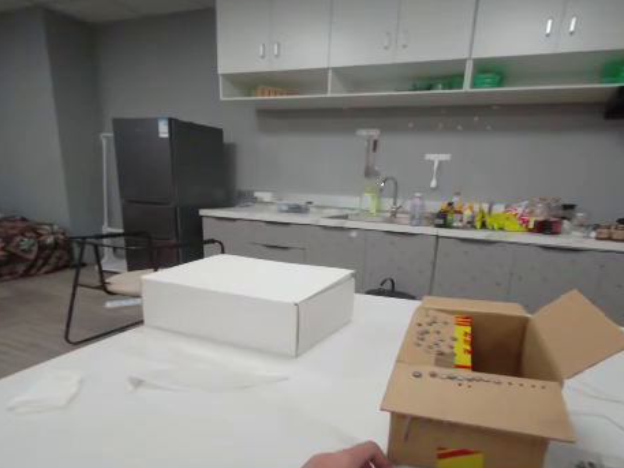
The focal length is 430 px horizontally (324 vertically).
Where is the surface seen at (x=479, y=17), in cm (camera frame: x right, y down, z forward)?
(84.7, -141.6, 215.0)

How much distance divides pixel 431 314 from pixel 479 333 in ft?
0.305

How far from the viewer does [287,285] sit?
2.443 ft

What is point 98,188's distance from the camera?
426.0cm

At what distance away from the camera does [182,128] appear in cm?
300.5

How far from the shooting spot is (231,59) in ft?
9.753

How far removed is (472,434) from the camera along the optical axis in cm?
39.1

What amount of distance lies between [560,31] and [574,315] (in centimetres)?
225.3

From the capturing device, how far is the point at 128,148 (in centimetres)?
332.0

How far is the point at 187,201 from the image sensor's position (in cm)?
305.2

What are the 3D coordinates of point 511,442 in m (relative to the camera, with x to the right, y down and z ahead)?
(0.196, 0.272, 0.379)

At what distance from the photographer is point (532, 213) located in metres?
2.339

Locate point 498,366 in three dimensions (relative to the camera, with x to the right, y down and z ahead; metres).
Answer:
(0.270, 0.255, 0.570)

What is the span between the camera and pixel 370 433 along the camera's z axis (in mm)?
514
